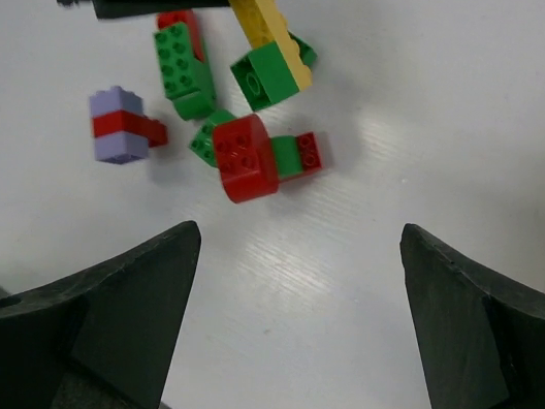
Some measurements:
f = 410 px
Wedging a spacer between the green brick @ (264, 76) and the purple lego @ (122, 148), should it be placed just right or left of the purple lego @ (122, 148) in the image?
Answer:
right
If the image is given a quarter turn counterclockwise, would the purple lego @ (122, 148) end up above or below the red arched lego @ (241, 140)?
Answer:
below
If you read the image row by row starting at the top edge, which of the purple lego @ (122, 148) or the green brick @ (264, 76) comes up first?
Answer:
the green brick
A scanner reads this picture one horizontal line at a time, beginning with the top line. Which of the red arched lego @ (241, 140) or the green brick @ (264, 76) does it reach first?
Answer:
the green brick
